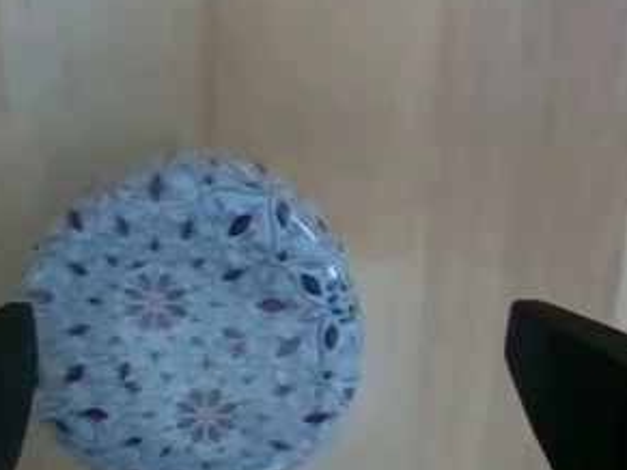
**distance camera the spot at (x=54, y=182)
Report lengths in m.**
Its depth is about 0.150 m.

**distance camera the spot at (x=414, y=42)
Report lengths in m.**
Its depth is about 0.148 m.

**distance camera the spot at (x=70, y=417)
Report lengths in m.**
Its depth is about 0.116 m.

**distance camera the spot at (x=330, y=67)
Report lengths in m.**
Its depth is about 0.147 m.

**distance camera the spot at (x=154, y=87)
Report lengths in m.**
Its depth is about 0.145 m.

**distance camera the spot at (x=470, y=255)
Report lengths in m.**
Its depth is about 0.163 m.

